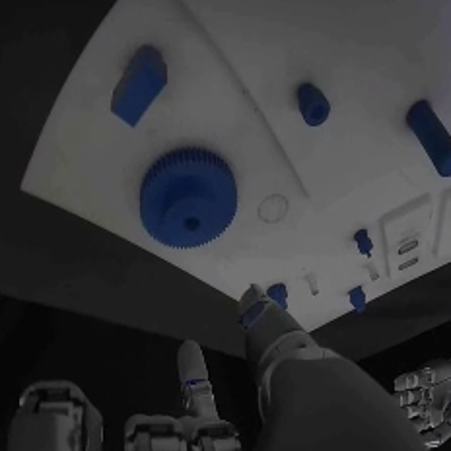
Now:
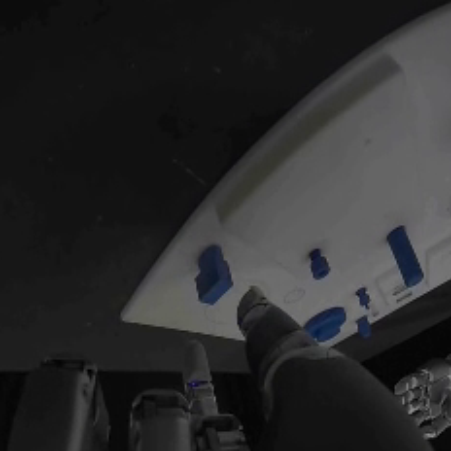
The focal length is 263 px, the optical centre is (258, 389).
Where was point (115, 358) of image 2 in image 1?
[29, 279]
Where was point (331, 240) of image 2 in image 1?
[333, 89]
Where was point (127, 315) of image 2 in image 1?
[32, 187]
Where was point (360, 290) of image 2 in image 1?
[360, 232]
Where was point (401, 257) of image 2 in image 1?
[429, 138]
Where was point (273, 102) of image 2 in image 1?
out of view
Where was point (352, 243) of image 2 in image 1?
[361, 113]
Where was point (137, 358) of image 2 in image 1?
[58, 285]
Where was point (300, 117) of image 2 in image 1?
out of view
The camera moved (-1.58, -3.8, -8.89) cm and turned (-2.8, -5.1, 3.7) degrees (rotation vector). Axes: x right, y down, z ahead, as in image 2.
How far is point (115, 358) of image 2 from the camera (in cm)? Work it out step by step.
Same point in image 1: (29, 279)
Lens distortion: too large to triangulate
Depth by eye ~ 24.8 cm
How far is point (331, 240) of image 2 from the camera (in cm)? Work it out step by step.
Same point in image 1: (333, 89)
Lens distortion: too large to triangulate
Depth by eye ~ 17.2 cm
